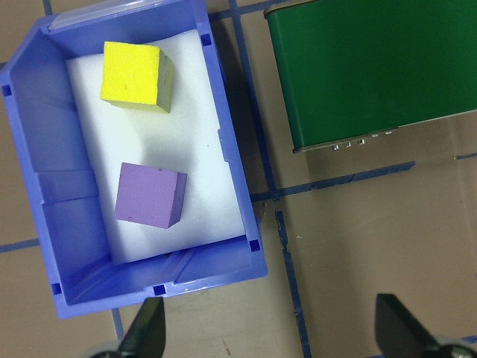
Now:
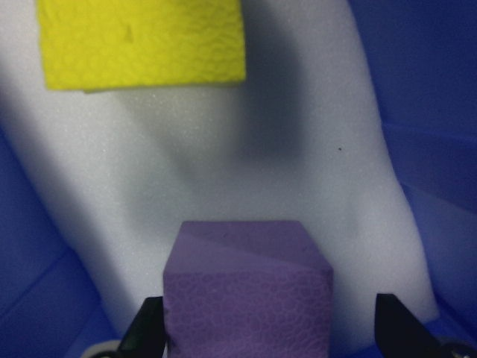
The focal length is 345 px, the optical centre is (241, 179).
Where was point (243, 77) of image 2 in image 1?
[160, 109]
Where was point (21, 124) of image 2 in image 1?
[87, 117]
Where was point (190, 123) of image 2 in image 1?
[152, 129]
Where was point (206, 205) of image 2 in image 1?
[151, 164]
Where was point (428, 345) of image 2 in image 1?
on the gripper
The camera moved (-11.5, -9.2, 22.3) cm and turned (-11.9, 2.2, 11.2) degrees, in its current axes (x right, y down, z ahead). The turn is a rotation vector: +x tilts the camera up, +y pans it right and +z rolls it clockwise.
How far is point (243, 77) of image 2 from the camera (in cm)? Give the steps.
Match in image 1: (160, 109)
Lens distortion: small
Without the rotation = (160, 109) rotated by (11.9, -2.2, -11.2) degrees = (120, 49)
Parallax in x = 120 - 243 = -123 px
Pixels from centre = 120 - 241 = -121 px
Depth = (focal length * move right - pixels from centre * move ahead) / parallax = (345 * (-11.5) - (-121) * 22.3) / (-123) = (-3967.5 - (-2698.3)) / (-123) = -1269.2 / (-123) = 10.3 cm
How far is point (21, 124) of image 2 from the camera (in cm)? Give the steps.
Match in image 1: (87, 117)
Lens distortion: small
Without the rotation = (87, 117) rotated by (11.9, -2.2, -11.2) degrees = (45, 73)
Parallax in y = 73 - 124 = -51 px
Pixels from centre = 73 - 179 = -106 px
Depth = (focal length * move down - pixels from centre * move ahead) / parallax = (345 * (-9.2) - (-106) * 22.3) / (-51) = (-3174 - (-2363.8)) / (-51) = -810.2 / (-51) = 15.9 cm
